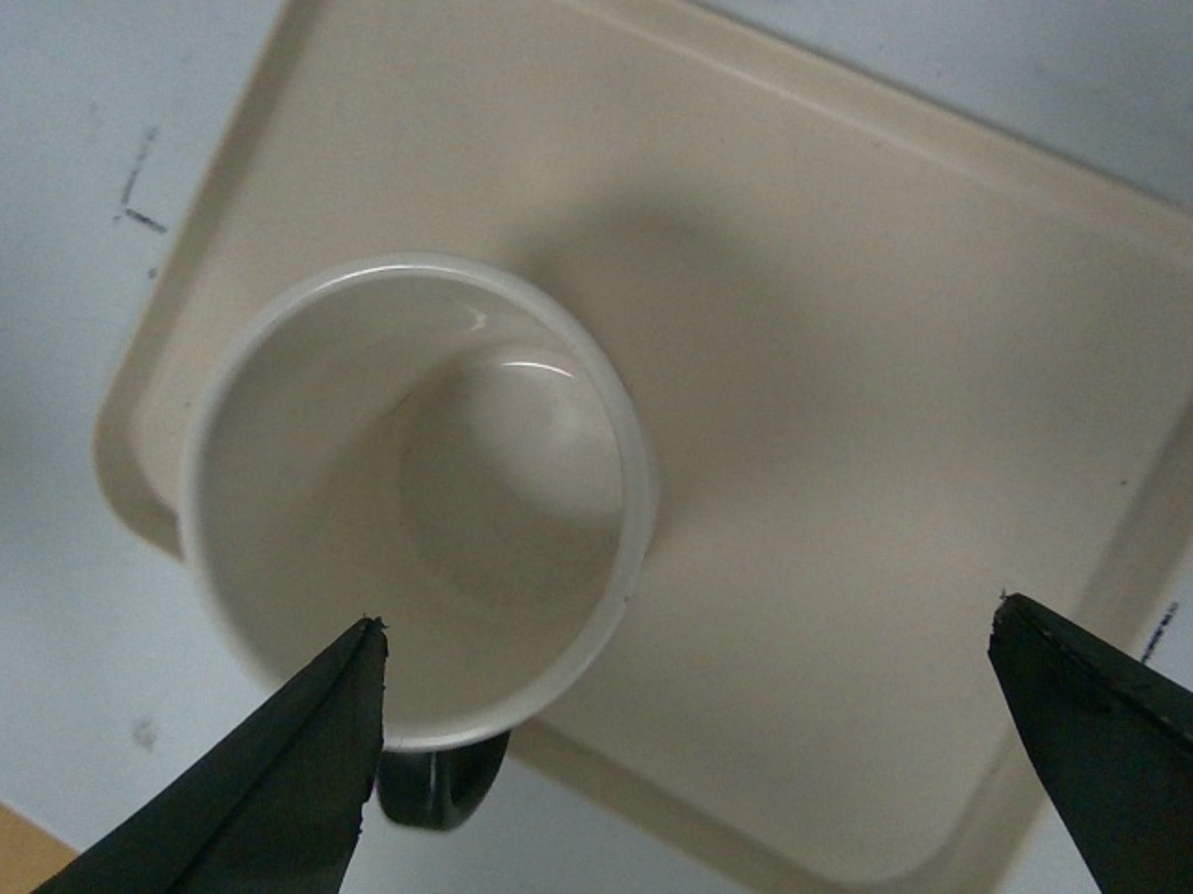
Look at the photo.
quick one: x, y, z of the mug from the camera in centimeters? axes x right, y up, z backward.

[-5.5, 0.0, -22.7]

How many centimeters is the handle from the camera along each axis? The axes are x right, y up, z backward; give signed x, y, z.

[-3.5, -7.1, -15.6]

